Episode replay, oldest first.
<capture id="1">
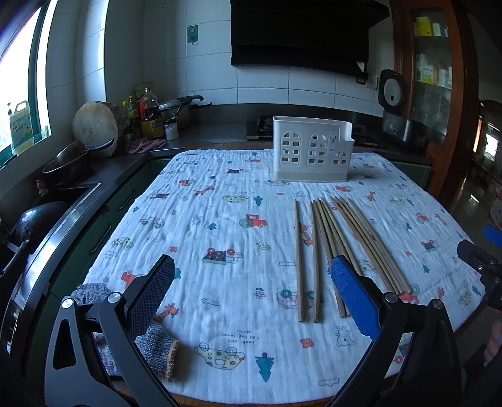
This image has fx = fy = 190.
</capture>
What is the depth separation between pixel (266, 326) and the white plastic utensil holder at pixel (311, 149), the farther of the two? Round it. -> 0.23 metres
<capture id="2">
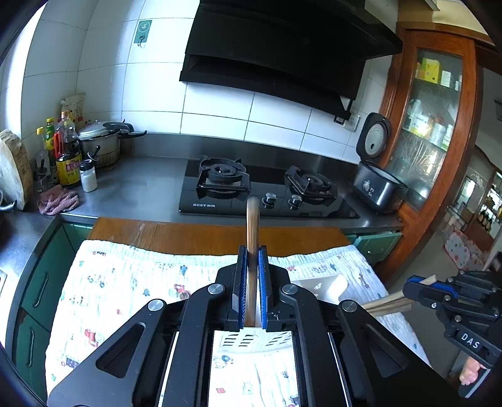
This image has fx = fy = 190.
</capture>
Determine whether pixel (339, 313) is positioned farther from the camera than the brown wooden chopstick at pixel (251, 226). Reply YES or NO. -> NO
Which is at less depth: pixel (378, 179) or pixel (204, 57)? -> pixel (204, 57)
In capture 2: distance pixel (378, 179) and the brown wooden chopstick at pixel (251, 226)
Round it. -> 0.96 metres
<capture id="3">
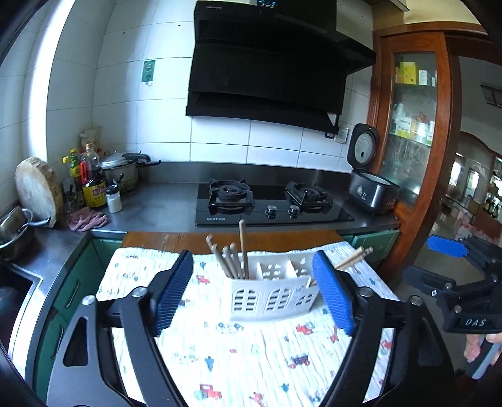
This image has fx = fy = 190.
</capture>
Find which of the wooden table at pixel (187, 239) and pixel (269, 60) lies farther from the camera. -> pixel (269, 60)
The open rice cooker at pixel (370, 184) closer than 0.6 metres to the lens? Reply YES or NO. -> NO
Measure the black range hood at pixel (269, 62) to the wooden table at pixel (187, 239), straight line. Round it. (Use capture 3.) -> 0.92 metres
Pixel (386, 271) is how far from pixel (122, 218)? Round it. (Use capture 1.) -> 0.74 metres
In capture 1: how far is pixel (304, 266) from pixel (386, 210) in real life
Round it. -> 0.25 metres
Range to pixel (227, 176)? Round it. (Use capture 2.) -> 0.73 metres
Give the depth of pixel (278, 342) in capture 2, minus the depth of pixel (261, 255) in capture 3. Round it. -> -0.12 metres
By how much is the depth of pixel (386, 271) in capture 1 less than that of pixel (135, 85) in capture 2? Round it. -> 0.45 metres
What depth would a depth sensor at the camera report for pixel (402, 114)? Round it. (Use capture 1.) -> 0.97 metres
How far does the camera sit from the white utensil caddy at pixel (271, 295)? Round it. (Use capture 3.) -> 0.31 metres
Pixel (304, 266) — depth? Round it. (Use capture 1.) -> 0.24 metres
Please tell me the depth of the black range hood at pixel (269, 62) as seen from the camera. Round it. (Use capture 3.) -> 0.81 metres
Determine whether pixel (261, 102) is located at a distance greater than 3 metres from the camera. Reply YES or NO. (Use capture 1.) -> NO
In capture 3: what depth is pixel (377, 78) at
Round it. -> 0.97 metres
